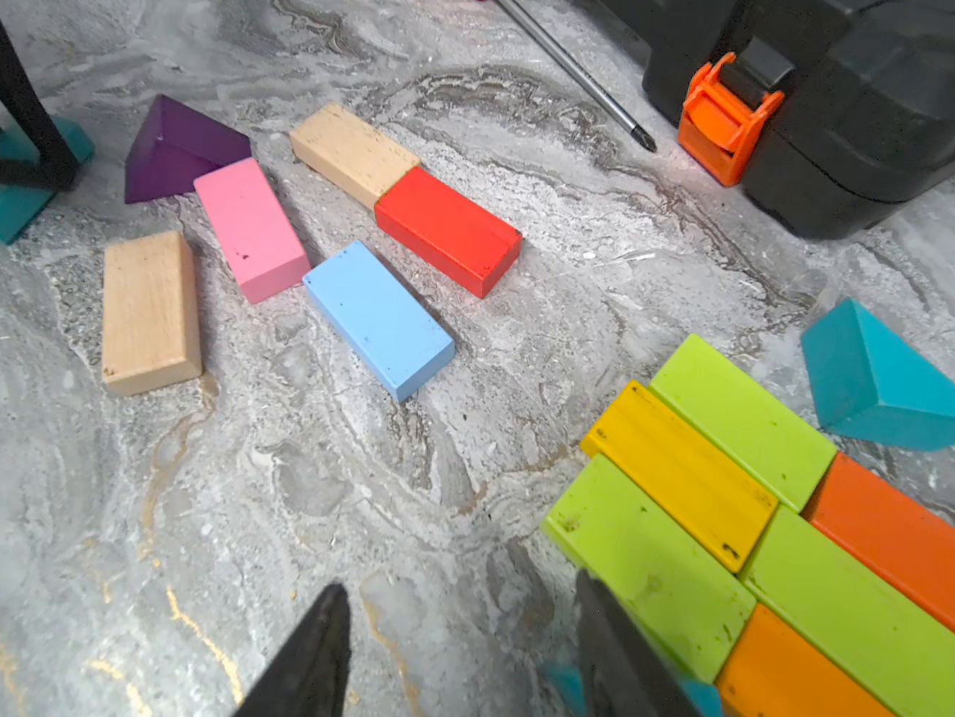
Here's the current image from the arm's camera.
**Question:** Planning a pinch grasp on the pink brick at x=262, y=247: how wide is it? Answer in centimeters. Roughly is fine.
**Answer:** I'd put it at 3 cm.

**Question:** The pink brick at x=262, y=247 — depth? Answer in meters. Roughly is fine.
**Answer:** I'd say 0.20 m.

